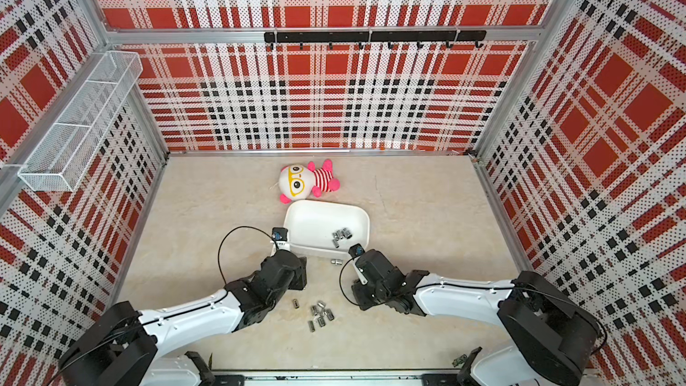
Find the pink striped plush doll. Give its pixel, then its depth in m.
(296, 182), 1.054 m
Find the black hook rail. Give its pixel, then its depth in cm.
(299, 38), 89.8 cm
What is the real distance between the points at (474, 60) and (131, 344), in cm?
109.1
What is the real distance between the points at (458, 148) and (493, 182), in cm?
17.4
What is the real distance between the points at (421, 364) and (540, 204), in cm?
57.1
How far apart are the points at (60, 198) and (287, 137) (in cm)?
73.3
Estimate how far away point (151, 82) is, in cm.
105.3
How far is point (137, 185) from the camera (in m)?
1.114
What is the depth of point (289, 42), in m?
0.956
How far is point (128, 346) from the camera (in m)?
0.473
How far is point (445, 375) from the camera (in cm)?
76.4
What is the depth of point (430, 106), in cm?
114.2
